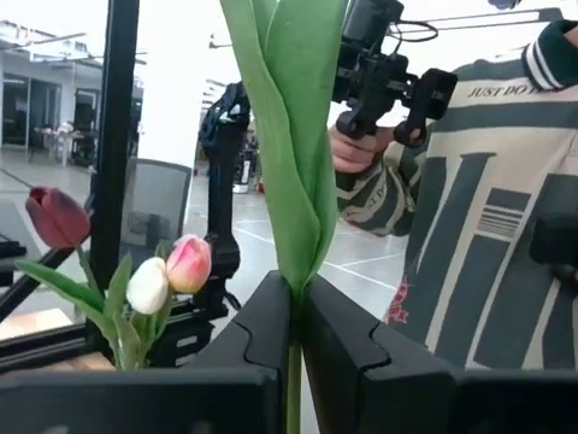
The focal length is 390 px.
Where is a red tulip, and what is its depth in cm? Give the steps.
Location: (55, 211)
Edges: (30, 191), (80, 241)
Size in pixels = sqrt((80 - 30)^2 + (241 - 191)^2) = 71 px
Real size: about 4.8 cm
Depth = focal length * real size / size in pixels = 390 * 4.8 / 71 = 26.4 cm
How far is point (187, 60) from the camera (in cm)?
364.7
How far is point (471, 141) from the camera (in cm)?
60.0
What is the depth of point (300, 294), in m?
0.093
